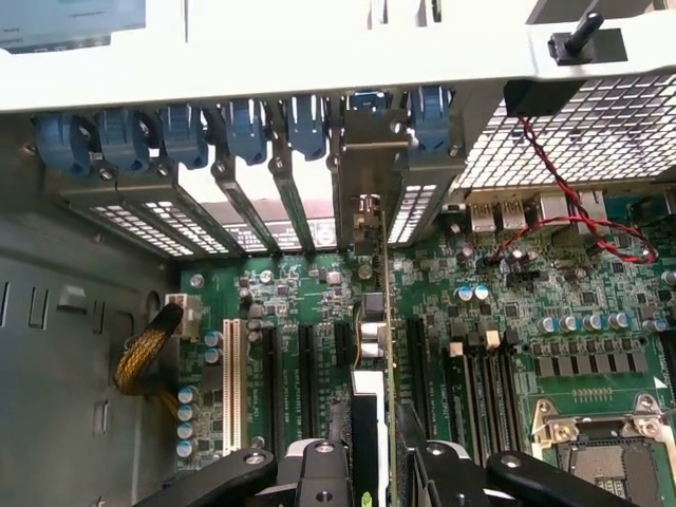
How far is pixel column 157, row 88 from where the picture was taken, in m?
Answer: ~0.106 m
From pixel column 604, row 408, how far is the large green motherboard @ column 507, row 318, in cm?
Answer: ~7.0 cm
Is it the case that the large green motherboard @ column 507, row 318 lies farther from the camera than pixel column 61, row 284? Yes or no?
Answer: Yes
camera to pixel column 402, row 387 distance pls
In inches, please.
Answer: ~9.1 in
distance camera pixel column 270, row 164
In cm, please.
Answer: ~14.5 cm
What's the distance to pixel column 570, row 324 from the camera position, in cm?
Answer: ~23.2 cm
